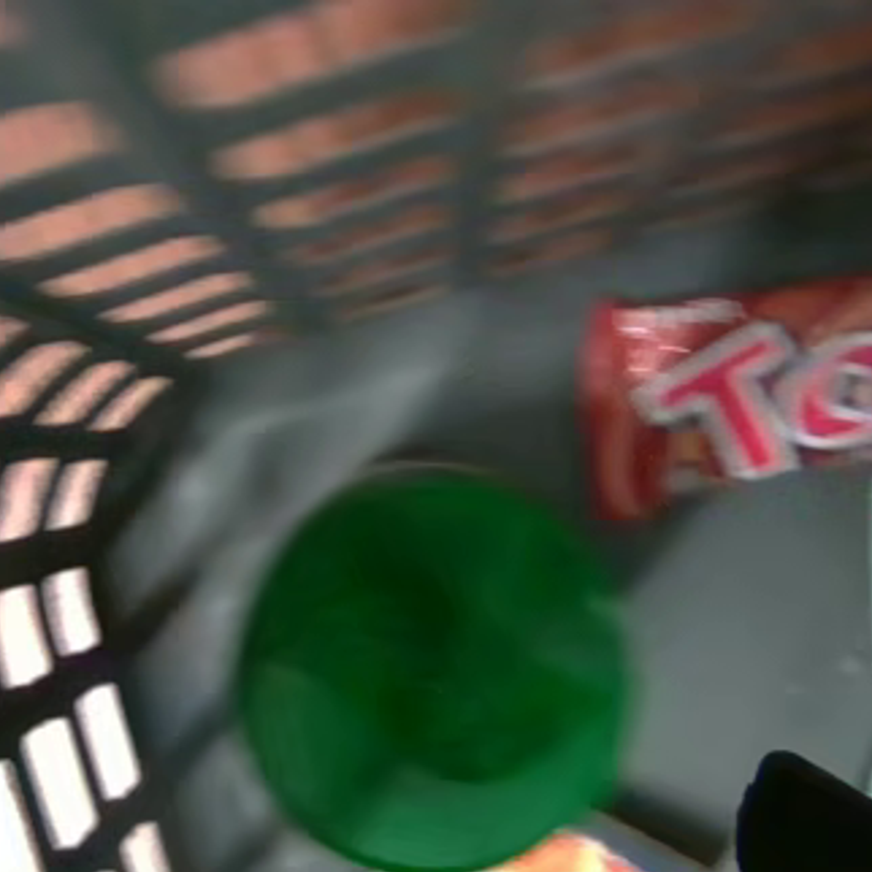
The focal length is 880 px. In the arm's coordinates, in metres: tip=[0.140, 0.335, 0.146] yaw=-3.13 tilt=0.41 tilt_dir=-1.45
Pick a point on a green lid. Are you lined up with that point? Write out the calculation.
Green lid: pixel (434, 686)
Going straight down, the gripper lands at: (364, 692)
Gap right in the image ≈ 0.011 m
Gap up in the image ≈ 0.001 m
Image right, in the arm's axes = (cos(yaw), sin(yaw)) = (cos(-3.13), sin(-3.13)) = (-1.000, -0.012)
Image up, in the arm's axes = (-sin(yaw), cos(yaw)) = (0.012, -1.000)
Move = gap right · image right + gap up · image up = 0.011 · (-1.000, -0.012) + 0.001 · (0.012, -1.000) = (-0.011, -0.001) m
Goal = tip + move = (0.140, 0.335) + (-0.011, -0.001) = (0.129, 0.334) m
Distance to move = √((-0.011)² + (-0.001)²) = 0.011 m
Lined up (within 0.02 m)? 0.011 < 0.02, so yes
